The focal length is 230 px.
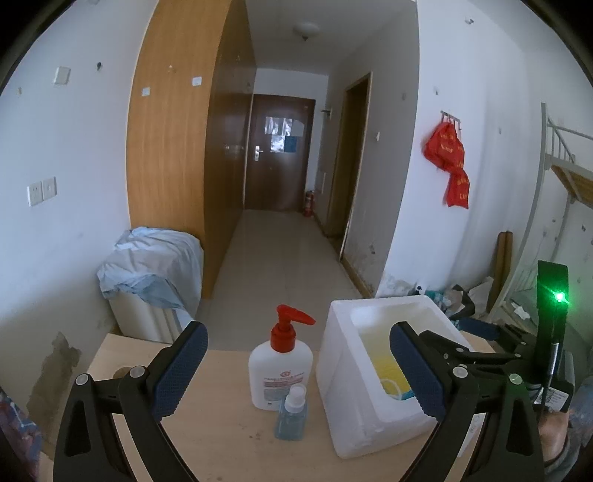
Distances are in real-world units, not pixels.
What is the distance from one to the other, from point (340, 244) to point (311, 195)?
4.526 feet

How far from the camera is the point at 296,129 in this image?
3.302m

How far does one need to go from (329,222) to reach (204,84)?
2.250 meters

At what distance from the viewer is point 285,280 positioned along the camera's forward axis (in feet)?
6.586

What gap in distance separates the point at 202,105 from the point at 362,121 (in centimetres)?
169.0

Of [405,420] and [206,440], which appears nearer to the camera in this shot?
[405,420]

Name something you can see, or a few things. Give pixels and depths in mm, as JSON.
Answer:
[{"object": "wooden table", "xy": [222, 437], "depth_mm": 237}]

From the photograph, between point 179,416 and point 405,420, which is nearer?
point 405,420

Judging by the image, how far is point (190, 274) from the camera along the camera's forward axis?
1.273 m

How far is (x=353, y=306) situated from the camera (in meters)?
0.295

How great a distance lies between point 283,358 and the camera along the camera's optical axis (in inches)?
9.18

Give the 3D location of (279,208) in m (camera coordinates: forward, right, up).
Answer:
(3.878, -0.316, 0.855)

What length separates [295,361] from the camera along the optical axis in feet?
0.781

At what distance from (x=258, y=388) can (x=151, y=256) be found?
1146mm

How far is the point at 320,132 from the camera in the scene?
3355 millimetres

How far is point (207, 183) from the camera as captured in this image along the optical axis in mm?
1354

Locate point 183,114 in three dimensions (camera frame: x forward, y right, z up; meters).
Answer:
(1.034, -0.682, 0.855)
